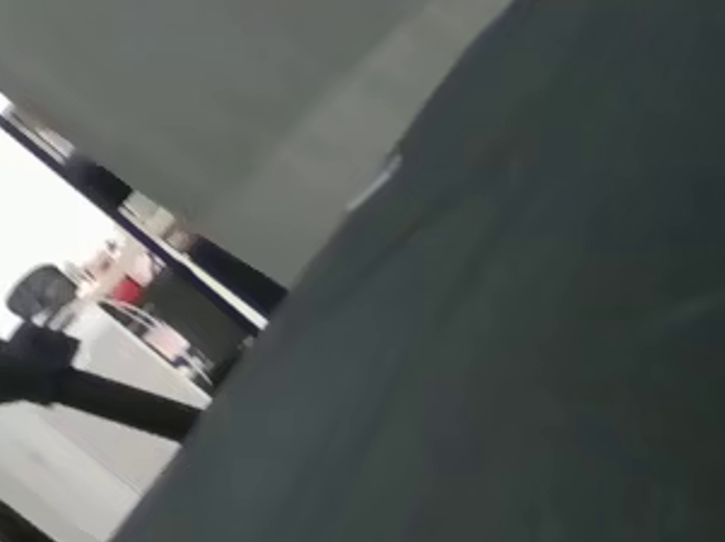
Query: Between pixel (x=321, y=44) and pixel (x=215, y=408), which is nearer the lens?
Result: pixel (x=215, y=408)
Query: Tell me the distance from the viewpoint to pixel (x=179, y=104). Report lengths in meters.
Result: about 2.40m
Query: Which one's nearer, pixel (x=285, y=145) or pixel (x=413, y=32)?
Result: pixel (x=413, y=32)
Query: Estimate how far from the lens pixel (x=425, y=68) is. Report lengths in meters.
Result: about 2.14m
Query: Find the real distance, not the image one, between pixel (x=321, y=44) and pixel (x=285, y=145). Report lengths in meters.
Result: about 0.28m
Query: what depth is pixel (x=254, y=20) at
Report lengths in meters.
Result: about 2.18m
